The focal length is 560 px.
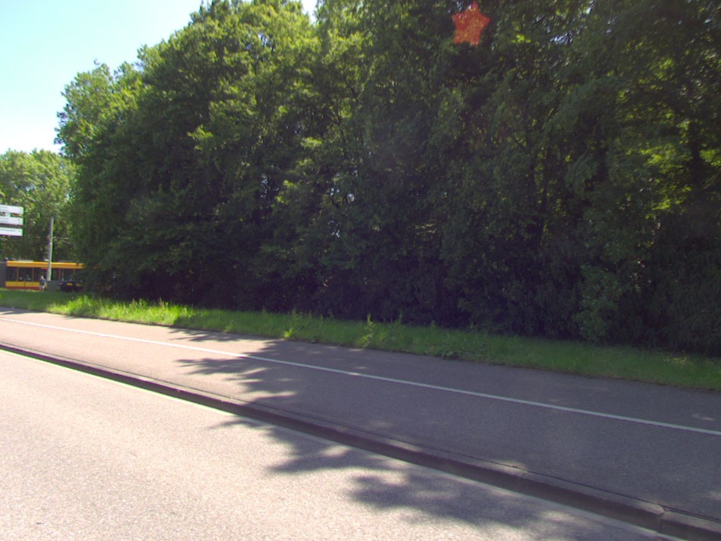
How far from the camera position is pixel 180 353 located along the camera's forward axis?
1146 cm

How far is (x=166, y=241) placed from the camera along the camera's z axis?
24.5 m

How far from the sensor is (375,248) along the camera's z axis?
19034mm

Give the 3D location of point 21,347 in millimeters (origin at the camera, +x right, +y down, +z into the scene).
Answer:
(-7876, 1723, 12907)

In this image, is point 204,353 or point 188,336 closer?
point 204,353

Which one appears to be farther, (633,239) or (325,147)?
(325,147)

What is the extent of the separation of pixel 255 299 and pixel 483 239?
534 inches

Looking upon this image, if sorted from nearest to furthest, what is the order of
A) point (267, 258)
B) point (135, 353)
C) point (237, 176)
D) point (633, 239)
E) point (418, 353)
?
point (418, 353) → point (135, 353) → point (633, 239) → point (267, 258) → point (237, 176)

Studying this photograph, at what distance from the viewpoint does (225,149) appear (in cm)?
2807

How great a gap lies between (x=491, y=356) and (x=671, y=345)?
632cm

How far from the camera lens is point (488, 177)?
609 inches

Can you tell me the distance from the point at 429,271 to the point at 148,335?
29.2 feet

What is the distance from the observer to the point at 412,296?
736 inches

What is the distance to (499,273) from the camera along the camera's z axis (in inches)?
616

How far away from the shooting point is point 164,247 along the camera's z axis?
26.0 metres

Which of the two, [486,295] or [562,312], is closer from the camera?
[562,312]

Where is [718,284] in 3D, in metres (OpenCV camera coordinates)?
(7.60, 0.28, 12.22)

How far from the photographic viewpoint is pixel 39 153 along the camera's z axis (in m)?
78.2

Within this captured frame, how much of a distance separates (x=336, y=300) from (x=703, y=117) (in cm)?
1266

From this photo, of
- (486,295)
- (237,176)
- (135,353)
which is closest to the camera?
(135,353)

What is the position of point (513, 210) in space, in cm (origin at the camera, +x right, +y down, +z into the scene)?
(360, -139, 1336)

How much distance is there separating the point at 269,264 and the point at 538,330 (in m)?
15.1

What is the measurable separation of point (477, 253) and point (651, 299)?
4.76 metres
